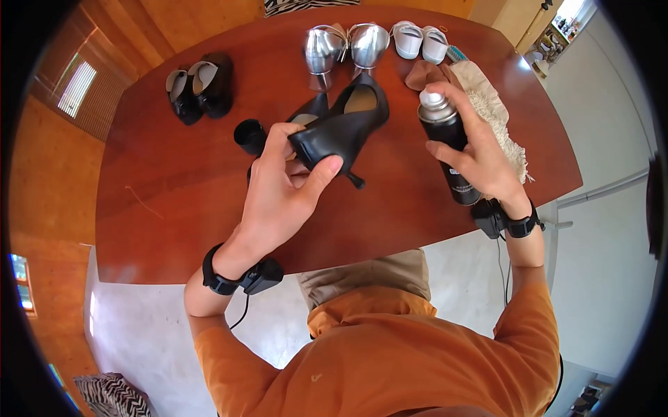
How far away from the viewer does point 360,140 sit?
22.2 centimetres

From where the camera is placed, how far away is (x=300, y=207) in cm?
17.3

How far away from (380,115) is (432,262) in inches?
39.01

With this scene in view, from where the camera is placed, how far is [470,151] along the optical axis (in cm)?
18.7

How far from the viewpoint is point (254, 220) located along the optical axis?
0.173 meters

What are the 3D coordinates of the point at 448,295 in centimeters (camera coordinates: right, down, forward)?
(64.2, 51.3, 102.5)

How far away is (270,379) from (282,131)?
260 millimetres

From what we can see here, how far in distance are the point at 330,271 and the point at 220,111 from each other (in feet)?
1.528

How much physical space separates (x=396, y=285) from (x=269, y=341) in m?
0.900

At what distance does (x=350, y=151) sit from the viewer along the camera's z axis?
21.5cm

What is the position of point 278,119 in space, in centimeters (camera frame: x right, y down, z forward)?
(-11.6, -17.4, 39.4)

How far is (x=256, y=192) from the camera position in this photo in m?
0.170

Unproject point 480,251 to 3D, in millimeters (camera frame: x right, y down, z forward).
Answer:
(850, 270, 1038)

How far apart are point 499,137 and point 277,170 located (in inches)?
18.45

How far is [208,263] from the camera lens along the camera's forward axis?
201 millimetres

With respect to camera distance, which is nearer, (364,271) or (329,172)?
(329,172)

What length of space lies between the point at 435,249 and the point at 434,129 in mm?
977

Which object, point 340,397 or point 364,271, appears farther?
point 364,271

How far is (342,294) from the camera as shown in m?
0.484

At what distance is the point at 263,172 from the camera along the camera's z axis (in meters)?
0.168
